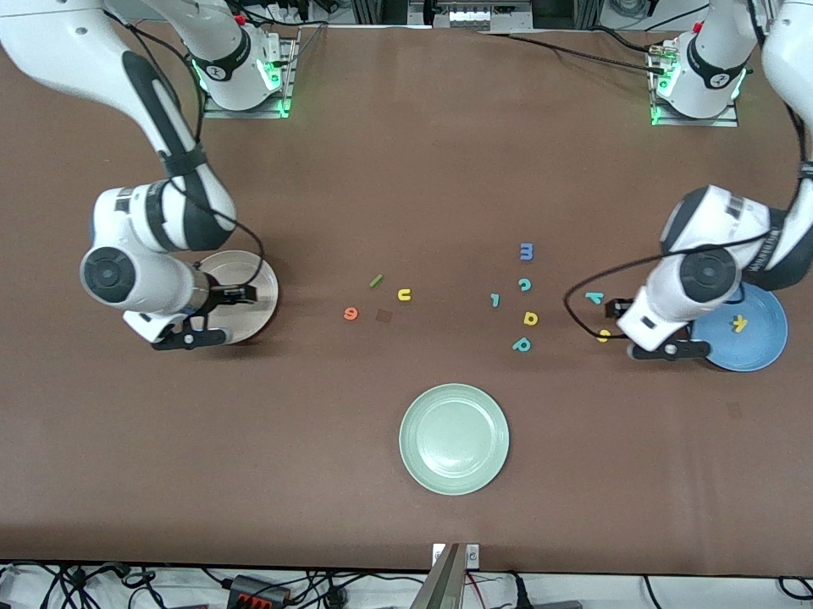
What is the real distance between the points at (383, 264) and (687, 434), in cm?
67.7
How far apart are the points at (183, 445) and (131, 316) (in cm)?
30.2
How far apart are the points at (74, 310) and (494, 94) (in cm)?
100.3
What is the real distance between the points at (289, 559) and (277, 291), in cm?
50.1
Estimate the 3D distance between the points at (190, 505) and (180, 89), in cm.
92.2
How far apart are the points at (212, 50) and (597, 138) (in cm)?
82.7
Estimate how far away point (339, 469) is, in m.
1.011
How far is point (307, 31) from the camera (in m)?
1.334
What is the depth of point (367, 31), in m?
1.341
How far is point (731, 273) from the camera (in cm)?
64.8
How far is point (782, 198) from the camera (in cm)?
118.5
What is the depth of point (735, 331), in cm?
109.0
